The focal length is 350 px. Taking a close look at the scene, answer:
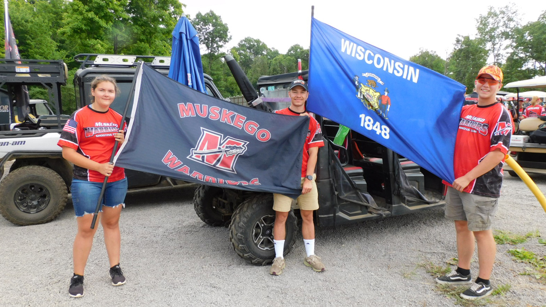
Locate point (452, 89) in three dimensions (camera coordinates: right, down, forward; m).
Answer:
(1.76, -0.62, 3.38)

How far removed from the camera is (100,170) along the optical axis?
284 centimetres

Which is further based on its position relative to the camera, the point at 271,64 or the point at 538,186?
the point at 271,64

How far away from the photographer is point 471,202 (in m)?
2.94

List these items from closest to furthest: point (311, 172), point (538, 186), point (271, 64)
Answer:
point (311, 172), point (538, 186), point (271, 64)

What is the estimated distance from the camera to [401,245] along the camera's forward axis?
4172 millimetres

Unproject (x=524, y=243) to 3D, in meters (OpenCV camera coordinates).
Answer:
(2.99, 1.08, 4.11)

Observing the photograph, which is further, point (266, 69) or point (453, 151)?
point (266, 69)

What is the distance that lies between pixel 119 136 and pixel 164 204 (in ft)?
12.0

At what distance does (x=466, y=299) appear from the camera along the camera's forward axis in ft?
9.50

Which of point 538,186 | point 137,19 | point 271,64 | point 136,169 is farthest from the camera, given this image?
point 271,64

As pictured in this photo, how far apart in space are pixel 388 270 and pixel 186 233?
8.68 feet

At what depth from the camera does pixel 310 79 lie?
3.39 metres

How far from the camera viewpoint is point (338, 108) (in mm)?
3373

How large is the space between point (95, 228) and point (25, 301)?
815 mm

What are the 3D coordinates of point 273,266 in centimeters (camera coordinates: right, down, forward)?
(1, 114, 349)

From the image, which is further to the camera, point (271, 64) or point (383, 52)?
point (271, 64)

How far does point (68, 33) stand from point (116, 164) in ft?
43.9

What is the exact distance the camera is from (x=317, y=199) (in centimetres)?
363

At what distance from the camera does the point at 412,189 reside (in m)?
4.39

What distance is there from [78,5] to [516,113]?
55.8 feet

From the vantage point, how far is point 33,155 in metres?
5.19

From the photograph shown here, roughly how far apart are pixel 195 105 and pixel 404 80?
205 cm
